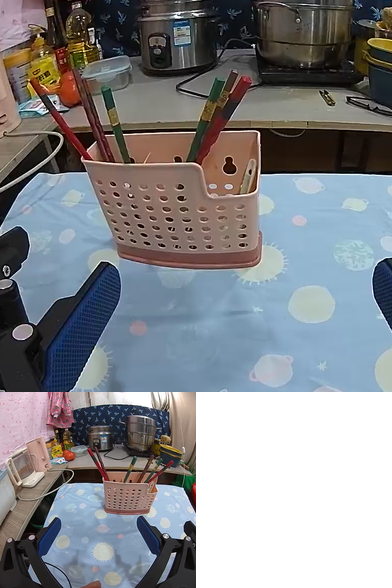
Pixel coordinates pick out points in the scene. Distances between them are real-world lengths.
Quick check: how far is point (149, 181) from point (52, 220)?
26.1 cm

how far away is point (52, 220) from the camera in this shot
47.4 cm

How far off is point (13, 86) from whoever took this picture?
81.8 cm

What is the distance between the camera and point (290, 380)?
24.1 cm

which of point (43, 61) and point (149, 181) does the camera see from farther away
point (43, 61)

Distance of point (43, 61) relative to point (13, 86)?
12.9 cm

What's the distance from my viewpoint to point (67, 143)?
82.9 cm

